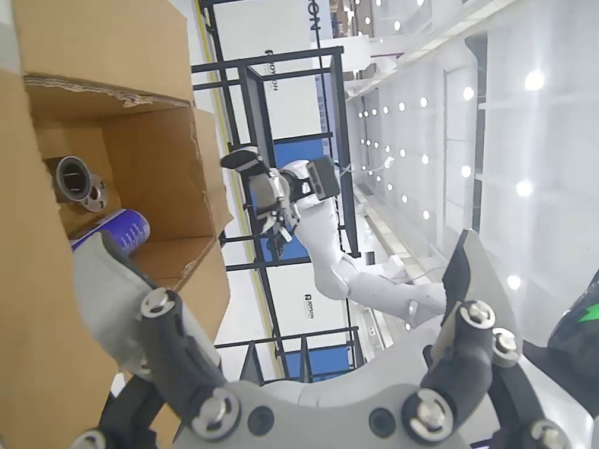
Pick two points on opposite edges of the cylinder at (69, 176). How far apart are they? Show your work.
Real size ≈ 5.8 cm
Endpoints: (63, 157), (78, 201)
Apparent size = sqrt((78 - 63)^2 + (201 - 157)^2) = 46 px
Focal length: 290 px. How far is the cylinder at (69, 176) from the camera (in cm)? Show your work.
Distance from the camera = focal length * real size / apparent size = 290 * 5.8 / 46 = 36.6 cm
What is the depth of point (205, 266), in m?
0.431
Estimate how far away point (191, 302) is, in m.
0.363
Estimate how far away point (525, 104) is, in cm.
409.3
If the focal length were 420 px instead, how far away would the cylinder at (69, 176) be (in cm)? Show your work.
Distance from the camera = focal length * real size / apparent size = 420 * 5.8 / 46 = 53.0 cm
